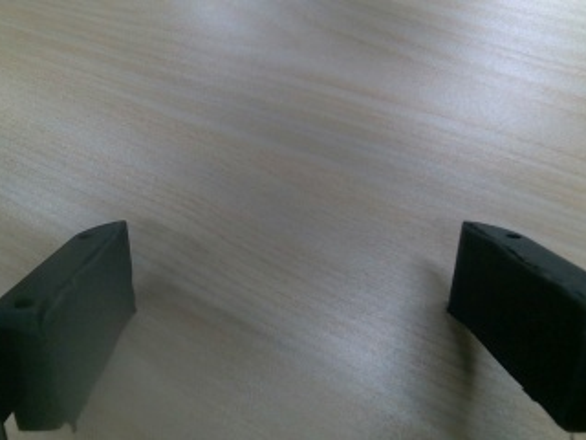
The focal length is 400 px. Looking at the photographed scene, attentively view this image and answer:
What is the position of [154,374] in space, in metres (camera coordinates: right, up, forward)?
(-0.033, -0.037, 0.092)

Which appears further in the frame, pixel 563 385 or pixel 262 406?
pixel 262 406

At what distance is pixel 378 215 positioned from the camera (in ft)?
0.387

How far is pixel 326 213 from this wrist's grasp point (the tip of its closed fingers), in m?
0.014

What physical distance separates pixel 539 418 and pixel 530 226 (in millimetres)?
51

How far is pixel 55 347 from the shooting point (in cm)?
5.9

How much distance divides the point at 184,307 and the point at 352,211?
0.054 metres

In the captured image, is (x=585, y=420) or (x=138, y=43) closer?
(x=585, y=420)

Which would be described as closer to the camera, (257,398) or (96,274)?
(96,274)

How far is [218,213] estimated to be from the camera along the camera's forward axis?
0.115m

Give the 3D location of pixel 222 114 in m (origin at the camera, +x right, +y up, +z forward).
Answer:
(-0.024, 0.035, 0.132)

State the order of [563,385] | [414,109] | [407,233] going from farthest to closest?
[414,109]
[407,233]
[563,385]

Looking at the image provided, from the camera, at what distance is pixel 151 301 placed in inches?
3.96

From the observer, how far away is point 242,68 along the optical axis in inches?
5.63

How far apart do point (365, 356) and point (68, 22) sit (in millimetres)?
162

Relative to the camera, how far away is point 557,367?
0.067 meters

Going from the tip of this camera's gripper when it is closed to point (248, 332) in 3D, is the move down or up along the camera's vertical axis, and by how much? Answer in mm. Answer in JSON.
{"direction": "down", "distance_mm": 22}

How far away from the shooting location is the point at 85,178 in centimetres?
11.7

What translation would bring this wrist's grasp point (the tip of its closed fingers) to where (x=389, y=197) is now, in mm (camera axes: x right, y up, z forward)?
(30, 13, 9)

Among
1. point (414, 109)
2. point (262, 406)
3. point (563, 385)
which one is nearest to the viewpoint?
point (563, 385)

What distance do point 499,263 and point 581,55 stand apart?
0.125 metres

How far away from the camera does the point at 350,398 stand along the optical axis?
93mm

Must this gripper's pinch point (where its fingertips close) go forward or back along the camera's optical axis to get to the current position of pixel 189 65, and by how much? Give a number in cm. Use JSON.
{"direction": "forward", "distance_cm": 2.9}

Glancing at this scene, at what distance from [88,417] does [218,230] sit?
0.182 feet

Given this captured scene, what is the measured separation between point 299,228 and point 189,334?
0.136 feet

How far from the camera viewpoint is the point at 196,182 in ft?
0.391

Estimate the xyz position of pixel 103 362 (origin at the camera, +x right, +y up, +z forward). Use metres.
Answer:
(-0.040, -0.030, 0.081)
